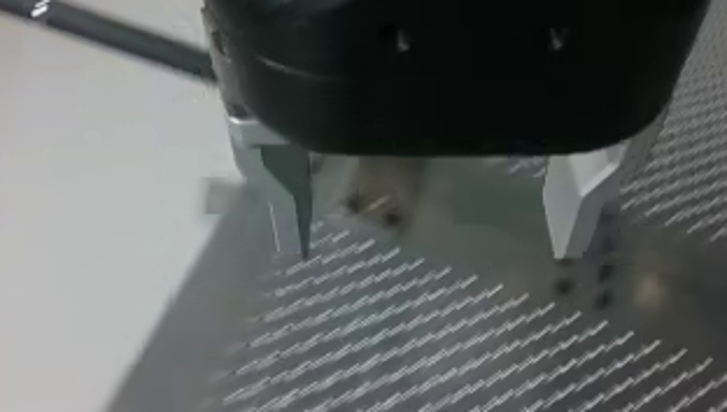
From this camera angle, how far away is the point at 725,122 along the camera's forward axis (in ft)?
2.347

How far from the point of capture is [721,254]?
1.916 ft

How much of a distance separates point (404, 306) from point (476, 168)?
162mm

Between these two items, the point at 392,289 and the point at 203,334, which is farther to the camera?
the point at 392,289

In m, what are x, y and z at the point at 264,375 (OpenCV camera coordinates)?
(-0.060, 0.103, 0.430)

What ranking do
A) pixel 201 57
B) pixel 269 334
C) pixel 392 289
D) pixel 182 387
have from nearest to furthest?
pixel 182 387 < pixel 269 334 < pixel 392 289 < pixel 201 57

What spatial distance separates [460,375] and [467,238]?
0.120 meters

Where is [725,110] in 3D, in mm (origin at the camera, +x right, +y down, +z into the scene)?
(374, -99, 728)

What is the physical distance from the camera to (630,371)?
48.6 centimetres

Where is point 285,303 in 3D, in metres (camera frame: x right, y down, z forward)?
(-0.052, 0.065, 0.468)

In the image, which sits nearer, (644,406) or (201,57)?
(644,406)

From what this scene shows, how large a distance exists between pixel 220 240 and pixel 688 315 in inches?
13.87

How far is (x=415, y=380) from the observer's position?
1.470ft

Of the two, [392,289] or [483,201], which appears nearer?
[392,289]

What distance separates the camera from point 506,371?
46.6cm

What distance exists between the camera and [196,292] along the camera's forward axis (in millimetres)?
461

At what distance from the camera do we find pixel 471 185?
580 mm

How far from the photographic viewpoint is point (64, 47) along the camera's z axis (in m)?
1.524

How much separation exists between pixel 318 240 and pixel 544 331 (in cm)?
17.2

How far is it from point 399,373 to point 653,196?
306 millimetres

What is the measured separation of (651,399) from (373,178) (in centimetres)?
25.4

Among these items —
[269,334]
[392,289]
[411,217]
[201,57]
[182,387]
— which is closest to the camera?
[182,387]

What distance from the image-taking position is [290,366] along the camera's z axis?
1.435ft
